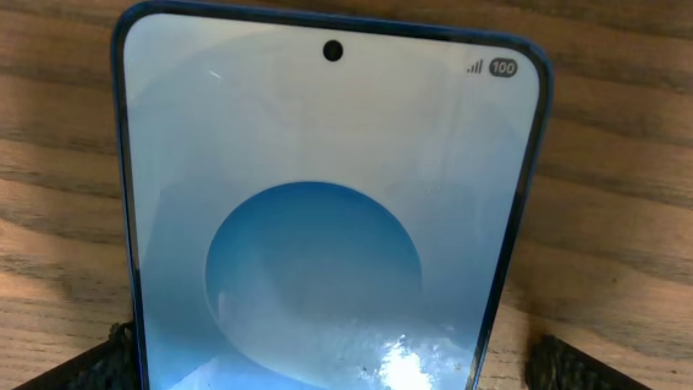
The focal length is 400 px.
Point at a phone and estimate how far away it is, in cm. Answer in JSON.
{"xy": [329, 135], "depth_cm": 7.2}
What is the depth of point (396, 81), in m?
0.069
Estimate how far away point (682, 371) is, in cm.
9.7
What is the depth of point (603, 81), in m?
0.076
